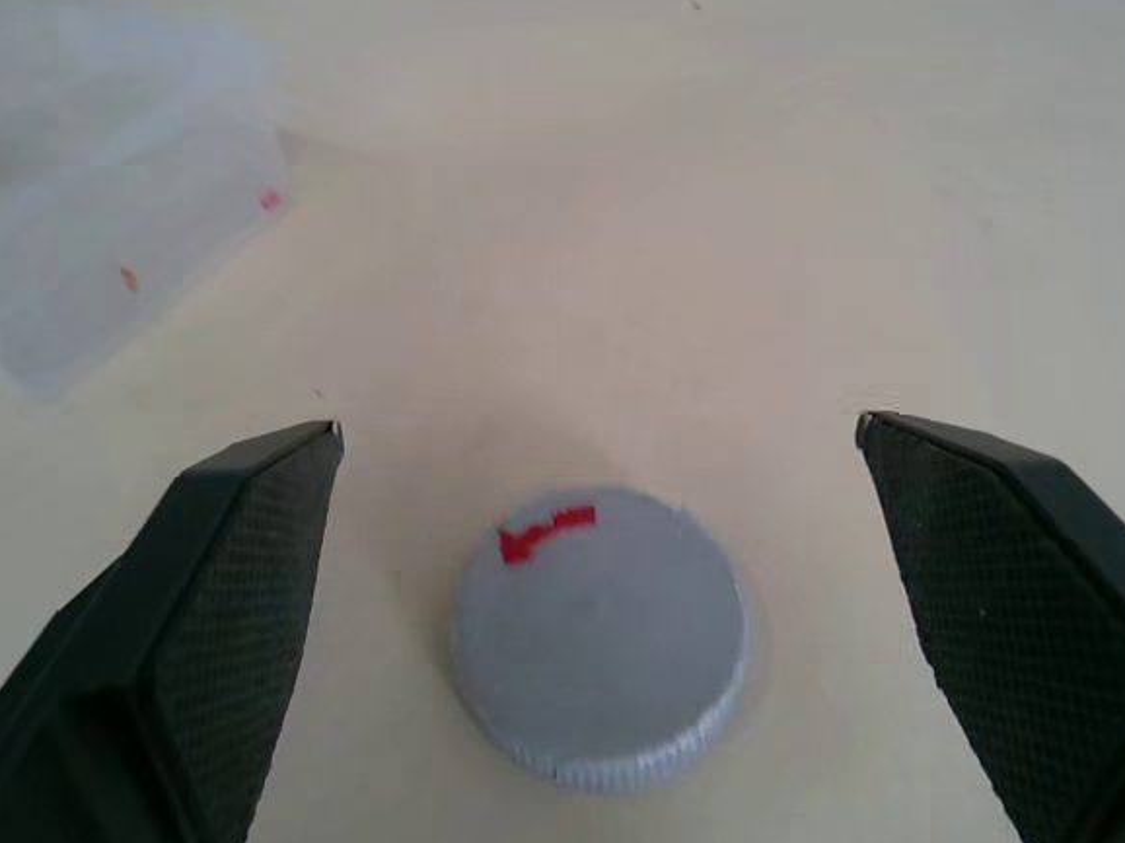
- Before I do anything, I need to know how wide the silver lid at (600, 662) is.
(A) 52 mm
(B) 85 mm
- A
